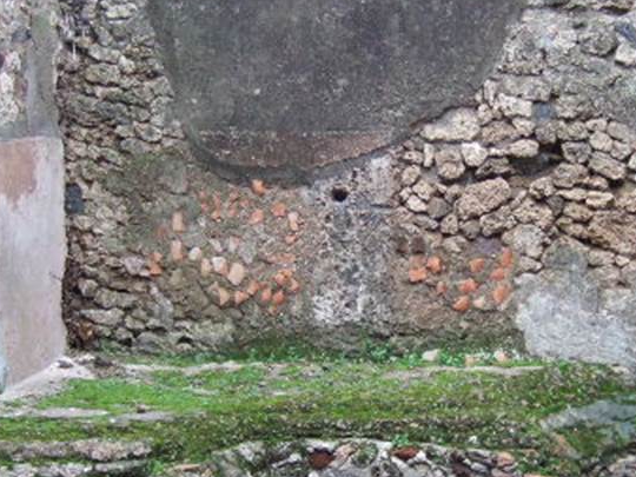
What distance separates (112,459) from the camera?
3977 millimetres

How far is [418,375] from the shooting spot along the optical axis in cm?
499

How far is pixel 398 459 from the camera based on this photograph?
428 centimetres

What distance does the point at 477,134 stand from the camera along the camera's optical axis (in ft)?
17.3

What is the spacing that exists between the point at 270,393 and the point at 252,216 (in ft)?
3.24

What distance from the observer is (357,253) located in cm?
534

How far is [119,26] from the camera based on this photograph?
5500 mm

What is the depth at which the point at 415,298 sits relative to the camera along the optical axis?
17.5 ft

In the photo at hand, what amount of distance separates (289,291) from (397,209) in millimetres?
627

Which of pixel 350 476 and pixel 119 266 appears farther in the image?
pixel 119 266

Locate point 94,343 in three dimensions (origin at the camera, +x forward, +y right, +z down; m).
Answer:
(5.57, -1.05, 0.50)

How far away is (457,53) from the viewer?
5258 mm

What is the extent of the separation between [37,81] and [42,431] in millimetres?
1773

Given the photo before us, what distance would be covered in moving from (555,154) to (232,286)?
1600mm

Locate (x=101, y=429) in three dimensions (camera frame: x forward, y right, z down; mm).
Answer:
(4160, -763, 677)

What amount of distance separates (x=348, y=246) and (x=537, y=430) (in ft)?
4.60

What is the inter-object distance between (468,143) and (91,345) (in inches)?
79.0

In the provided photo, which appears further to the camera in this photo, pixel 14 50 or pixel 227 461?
pixel 14 50

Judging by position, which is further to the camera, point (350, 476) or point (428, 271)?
point (428, 271)

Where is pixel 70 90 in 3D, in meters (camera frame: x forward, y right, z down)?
(5.53, -1.14, -0.68)

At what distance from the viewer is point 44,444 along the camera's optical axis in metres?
3.98
